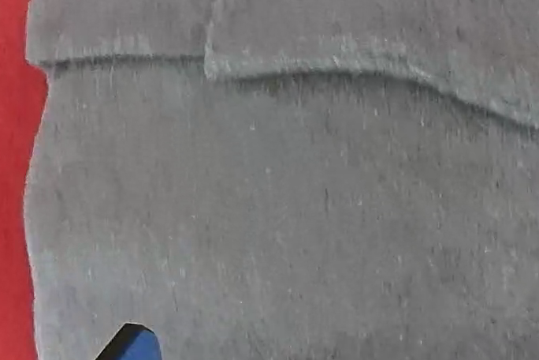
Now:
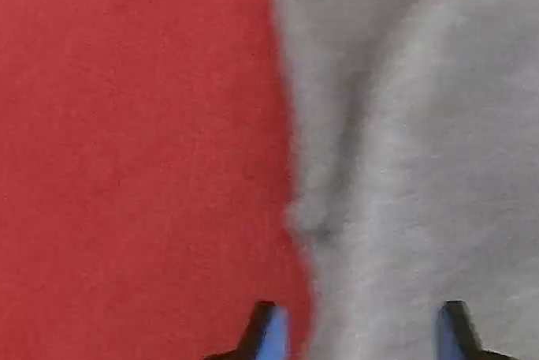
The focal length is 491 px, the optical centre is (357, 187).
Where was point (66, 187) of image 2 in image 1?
out of view
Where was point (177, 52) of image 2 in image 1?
out of view
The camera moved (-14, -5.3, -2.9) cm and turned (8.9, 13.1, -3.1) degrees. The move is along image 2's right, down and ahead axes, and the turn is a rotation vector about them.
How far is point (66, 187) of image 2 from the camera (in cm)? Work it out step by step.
Match in image 1: out of view, so can't triangulate
Depth by eye ≈ 18.6 cm
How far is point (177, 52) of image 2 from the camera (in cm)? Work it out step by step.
Match in image 1: out of view, so can't triangulate
Depth by eye ≈ 20.2 cm
